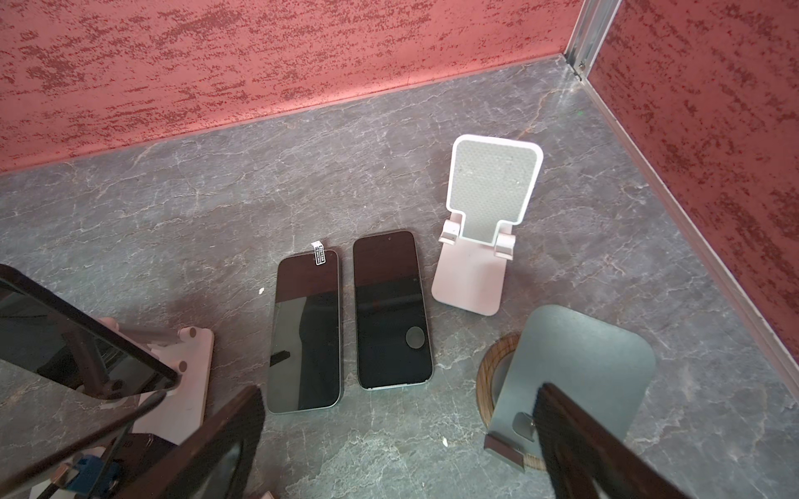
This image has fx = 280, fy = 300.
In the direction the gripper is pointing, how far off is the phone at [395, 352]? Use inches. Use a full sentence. In the pointing direction, the distance still to close between the jaws and the phone at [395, 352] is 5.1 in.
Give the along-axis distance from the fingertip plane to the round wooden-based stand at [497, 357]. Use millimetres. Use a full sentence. The forward offset of the round wooden-based stand at [497, 357] from the gripper's fingertips along the gripper's axis is 115 mm.
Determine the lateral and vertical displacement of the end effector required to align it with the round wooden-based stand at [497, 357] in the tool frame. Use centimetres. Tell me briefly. You'd move 9.3 cm to the right and 10.8 cm down.
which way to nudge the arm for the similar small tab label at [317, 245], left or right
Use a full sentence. Relative to my fingers, the similar small tab label at [317, 245] is on my left.
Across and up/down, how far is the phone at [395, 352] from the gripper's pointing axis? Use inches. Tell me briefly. Go 0.1 in to the right and 4.5 in down.
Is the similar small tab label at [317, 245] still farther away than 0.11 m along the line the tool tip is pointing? yes
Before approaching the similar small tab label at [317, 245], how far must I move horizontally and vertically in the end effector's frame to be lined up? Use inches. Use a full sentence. Move the gripper 3.3 in to the left and 2.3 in down.
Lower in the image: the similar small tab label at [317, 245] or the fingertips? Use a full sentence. The fingertips are lower in the image.
